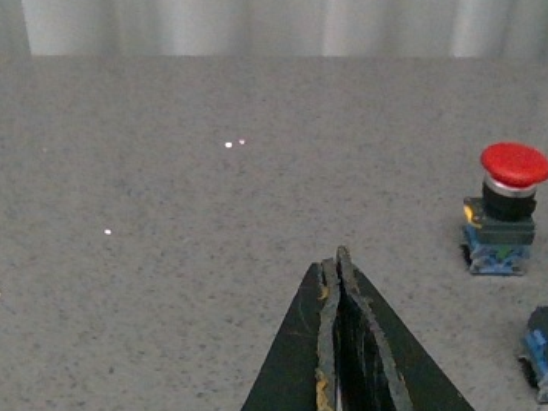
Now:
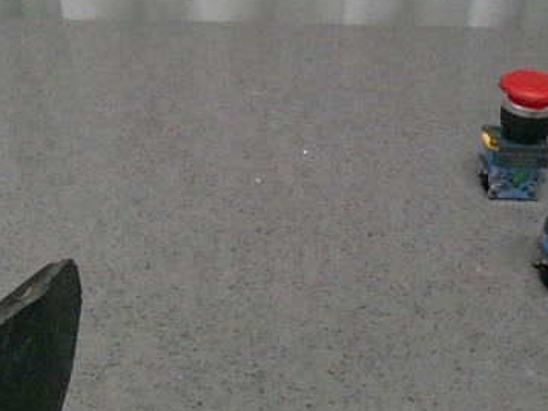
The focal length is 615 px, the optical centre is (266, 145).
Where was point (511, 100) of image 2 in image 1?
[494, 178]
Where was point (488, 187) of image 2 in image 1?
[471, 262]
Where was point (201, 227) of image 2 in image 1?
[169, 319]
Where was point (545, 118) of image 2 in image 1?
[529, 197]
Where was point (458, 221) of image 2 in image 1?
[439, 304]
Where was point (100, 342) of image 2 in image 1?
out of view
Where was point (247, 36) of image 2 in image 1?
[223, 73]
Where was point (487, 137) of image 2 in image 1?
[469, 211]
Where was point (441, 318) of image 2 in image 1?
out of view
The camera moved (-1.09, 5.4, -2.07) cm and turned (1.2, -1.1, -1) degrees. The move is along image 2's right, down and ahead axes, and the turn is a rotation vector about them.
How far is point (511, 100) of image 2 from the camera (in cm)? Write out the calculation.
In image 1: (494, 178)
Lens distortion: small
Without the rotation = (494, 178) rotated by (-1.2, 1.1, 1) degrees = (507, 195)
Shift in y = 195 - 100 = 95 px
Pixels from centre = 195 - 145 = 50 px
Depth = (focal length × move down - pixels from centre × move ahead) / shift = (615 × 5.4 - 50 × (-2.07)) / 95 = (3321 - (-103.5)) / 95 = 3424.5 / 95 = 36.0 cm
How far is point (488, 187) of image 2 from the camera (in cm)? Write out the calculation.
In image 1: (471, 262)
Lens distortion: small
Without the rotation = (471, 262) rotated by (-1.2, 1.1, 1) degrees = (483, 280)
Shift in y = 280 - 187 = 93 px
Pixels from centre = 280 - 145 = 135 px
Depth = (focal length × move down - pixels from centre × move ahead) / shift = (615 × 5.4 - 135 × (-2.07)) / 93 = (3321 - (-279.45)) / 93 = 3600.45 / 93 = 38.7 cm
